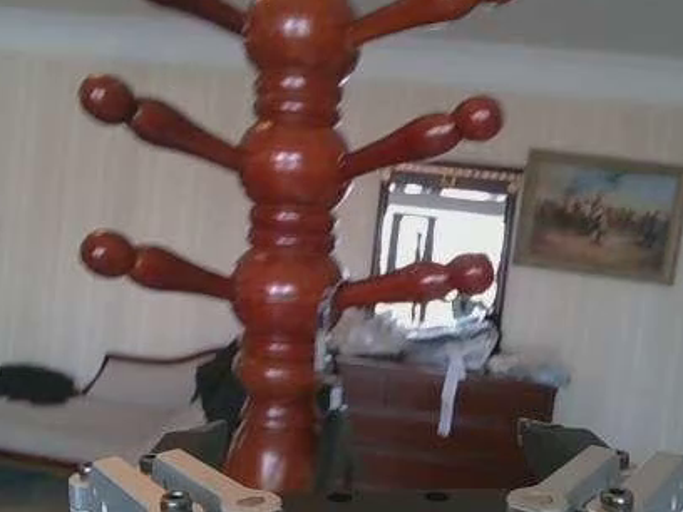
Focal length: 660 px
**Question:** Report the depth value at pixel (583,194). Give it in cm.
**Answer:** about 344.2 centimetres

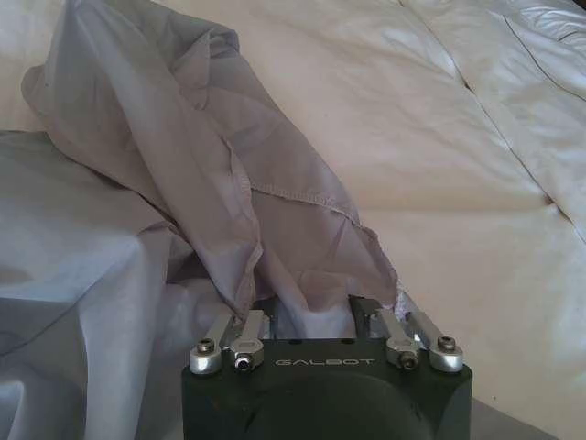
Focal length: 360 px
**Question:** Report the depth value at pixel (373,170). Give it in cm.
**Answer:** about 38.6 centimetres

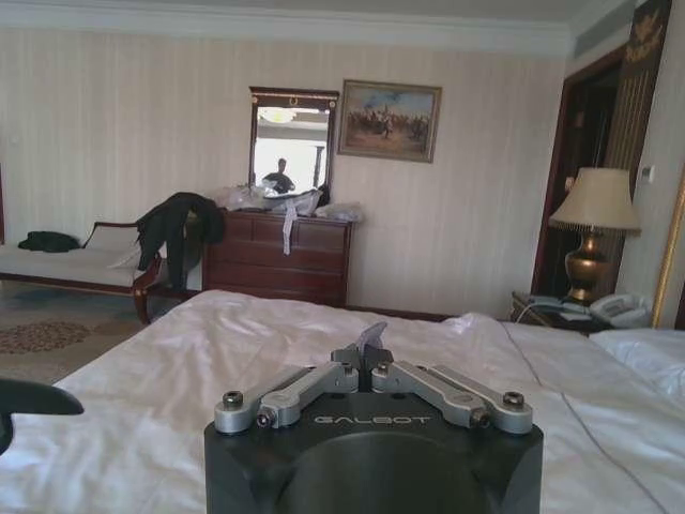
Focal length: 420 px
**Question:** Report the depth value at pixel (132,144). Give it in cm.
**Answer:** about 375.3 centimetres

